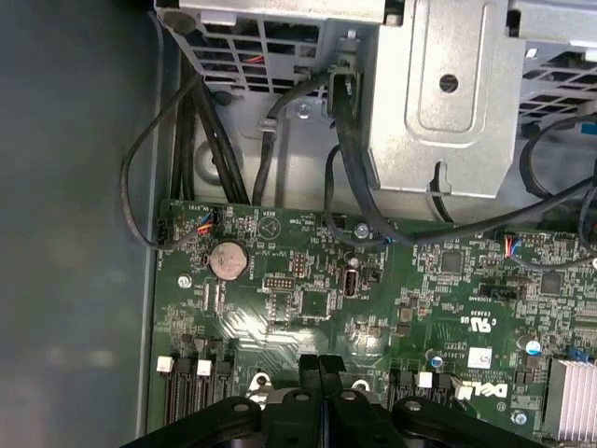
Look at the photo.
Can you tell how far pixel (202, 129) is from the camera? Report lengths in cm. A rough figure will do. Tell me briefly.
Seen from the camera, pixel (202, 129) lies at a depth of 22 cm.
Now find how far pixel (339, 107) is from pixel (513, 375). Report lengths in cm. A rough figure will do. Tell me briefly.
Straight-line distance, pixel (513, 375) to pixel (339, 107): 19 cm.
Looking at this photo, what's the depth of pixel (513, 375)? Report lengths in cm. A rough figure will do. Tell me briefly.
From where the picture was taken, pixel (513, 375) is about 21 cm away.
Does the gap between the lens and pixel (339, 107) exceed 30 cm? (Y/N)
N
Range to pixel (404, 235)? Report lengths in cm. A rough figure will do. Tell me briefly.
The depth of pixel (404, 235) is 18 cm.
